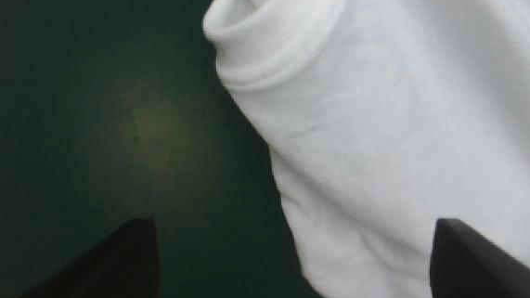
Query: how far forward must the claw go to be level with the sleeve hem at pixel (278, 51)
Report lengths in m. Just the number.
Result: 0.09
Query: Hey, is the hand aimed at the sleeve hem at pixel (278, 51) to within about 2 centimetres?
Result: No.
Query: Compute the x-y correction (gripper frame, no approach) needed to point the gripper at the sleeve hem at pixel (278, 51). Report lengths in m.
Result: 0.01 left, 0.04 up
